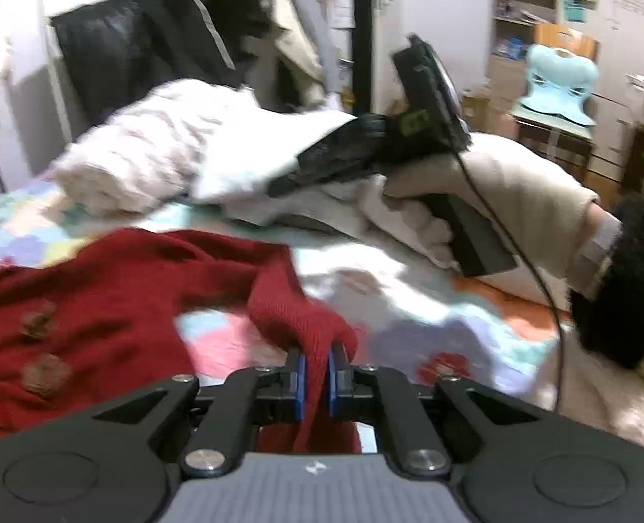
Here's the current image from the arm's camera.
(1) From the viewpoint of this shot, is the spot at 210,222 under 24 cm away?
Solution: No
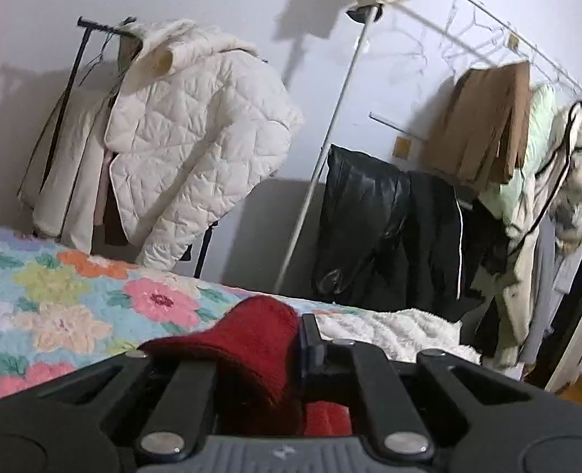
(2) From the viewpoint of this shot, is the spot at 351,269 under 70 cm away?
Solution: No
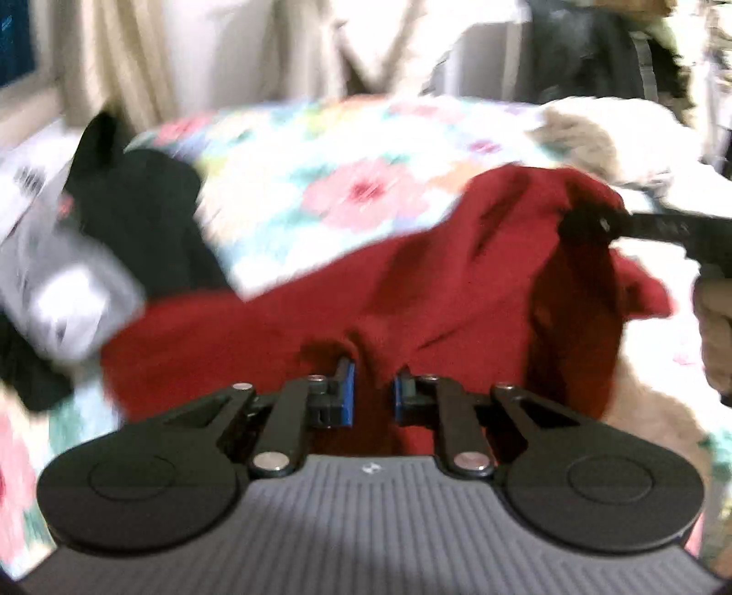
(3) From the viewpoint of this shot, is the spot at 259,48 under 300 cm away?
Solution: Yes
